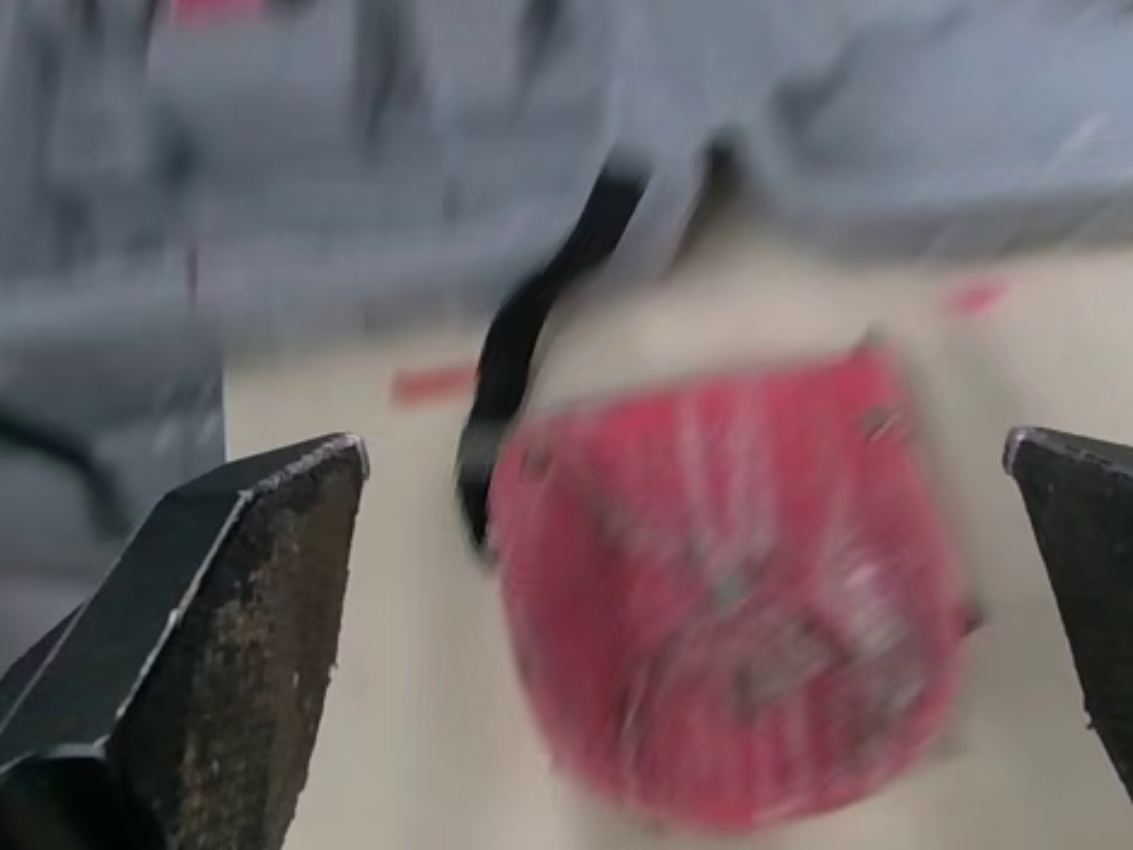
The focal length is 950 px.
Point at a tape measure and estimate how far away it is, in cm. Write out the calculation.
Pixel: (730, 578)
Edges: (490, 562), (913, 432)
Apparent span = sqrt((913 - 490)**2 + (562 - 432)**2) = 443 px
Actual span ~ 5.7 cm
Distance from the camera = focal length * actual span / apparent span = 950 * 5.7 / 443 = 12.2 cm
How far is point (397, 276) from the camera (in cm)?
13.8
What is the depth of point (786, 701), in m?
0.107
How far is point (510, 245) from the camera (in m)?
0.140
